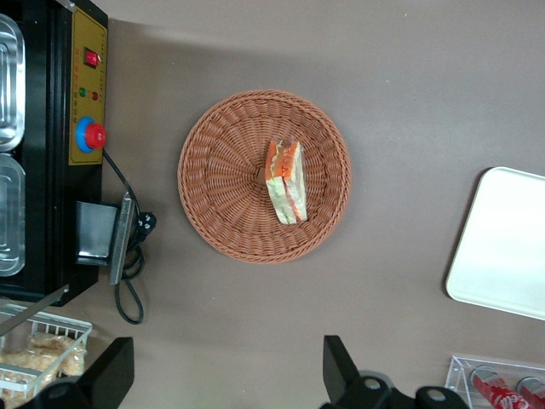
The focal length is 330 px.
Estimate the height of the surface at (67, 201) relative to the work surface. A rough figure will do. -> ~11 centimetres
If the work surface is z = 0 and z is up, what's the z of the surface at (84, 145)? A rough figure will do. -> ~9 centimetres
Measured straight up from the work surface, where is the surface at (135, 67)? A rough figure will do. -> ~0 centimetres
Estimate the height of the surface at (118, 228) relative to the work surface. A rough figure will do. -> ~8 centimetres
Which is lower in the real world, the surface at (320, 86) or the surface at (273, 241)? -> The surface at (320, 86)
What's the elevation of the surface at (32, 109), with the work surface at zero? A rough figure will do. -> ~15 centimetres
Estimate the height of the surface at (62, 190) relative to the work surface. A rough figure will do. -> ~12 centimetres
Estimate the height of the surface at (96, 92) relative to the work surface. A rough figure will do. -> ~4 centimetres
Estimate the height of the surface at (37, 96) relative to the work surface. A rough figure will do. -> ~15 centimetres
